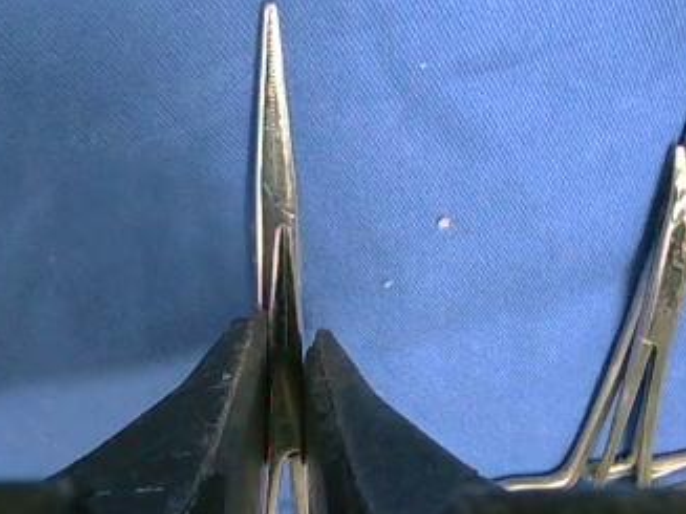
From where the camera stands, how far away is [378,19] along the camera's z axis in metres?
0.123

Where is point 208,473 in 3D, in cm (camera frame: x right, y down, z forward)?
(-1.3, 2.1, 8.0)

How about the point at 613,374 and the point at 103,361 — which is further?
the point at 613,374

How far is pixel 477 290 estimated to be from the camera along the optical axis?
15.9 centimetres

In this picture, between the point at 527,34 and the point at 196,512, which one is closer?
the point at 196,512

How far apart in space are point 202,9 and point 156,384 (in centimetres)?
7.4

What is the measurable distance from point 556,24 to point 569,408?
0.302 ft

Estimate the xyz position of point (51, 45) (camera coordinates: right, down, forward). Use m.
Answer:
(-0.042, -0.030, 0.114)

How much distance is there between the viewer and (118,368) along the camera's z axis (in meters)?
0.153

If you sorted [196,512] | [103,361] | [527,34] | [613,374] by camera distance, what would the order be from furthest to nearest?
1. [613,374]
2. [103,361]
3. [527,34]
4. [196,512]

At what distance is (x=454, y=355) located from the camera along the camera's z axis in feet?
0.553

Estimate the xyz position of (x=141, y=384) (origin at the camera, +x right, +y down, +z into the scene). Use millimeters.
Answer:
(-39, 24, 156)

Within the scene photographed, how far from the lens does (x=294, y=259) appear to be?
5.64 inches

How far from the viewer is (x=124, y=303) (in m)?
0.144

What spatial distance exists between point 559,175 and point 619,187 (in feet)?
0.042

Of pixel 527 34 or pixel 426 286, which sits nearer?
pixel 527 34

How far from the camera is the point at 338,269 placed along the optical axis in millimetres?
149

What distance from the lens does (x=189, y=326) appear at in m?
0.150

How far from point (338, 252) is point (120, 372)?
47mm

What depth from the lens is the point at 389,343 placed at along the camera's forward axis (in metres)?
0.163

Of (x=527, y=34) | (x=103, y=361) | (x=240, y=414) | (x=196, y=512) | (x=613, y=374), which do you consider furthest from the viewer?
(x=613, y=374)

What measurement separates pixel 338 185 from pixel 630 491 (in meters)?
0.106
